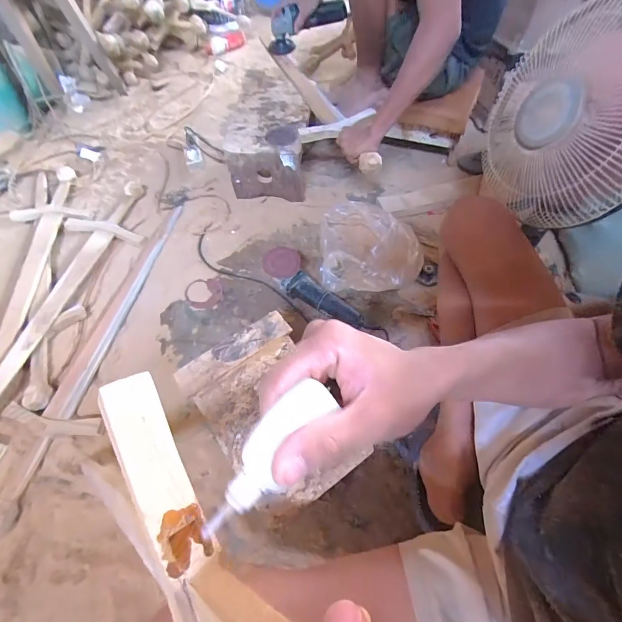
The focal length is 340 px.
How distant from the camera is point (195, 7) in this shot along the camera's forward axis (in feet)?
5.282

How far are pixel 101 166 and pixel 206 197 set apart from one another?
461 millimetres

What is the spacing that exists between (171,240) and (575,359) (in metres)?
0.993

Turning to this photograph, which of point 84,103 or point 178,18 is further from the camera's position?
point 178,18

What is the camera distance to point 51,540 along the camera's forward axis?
0.662 metres

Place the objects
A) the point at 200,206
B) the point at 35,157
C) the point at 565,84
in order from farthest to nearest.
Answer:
the point at 35,157 > the point at 200,206 > the point at 565,84

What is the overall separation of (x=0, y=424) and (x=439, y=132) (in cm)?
140.3

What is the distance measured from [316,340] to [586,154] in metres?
0.574

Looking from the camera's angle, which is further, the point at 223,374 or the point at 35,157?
the point at 35,157

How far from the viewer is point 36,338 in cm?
85.6

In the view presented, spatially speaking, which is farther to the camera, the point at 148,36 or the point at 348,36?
the point at 148,36

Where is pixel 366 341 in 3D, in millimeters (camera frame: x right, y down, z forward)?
(35, 20, 219)

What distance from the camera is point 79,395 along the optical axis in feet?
2.693

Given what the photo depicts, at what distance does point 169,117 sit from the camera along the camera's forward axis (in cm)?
140.3

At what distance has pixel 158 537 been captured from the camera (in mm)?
169

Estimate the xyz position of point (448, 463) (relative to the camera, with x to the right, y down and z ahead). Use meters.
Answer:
(0.229, 0.254, 0.568)

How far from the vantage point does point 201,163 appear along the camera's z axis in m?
1.200

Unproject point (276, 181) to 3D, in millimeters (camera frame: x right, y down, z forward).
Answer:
(-109, -410, 1081)

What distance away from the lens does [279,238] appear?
1.058 m

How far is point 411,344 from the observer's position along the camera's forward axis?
84.5 cm

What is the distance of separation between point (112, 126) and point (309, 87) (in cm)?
83.2

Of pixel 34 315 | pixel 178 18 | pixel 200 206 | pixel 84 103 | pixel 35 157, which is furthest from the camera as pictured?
pixel 178 18

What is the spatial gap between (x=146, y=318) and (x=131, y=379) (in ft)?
2.689
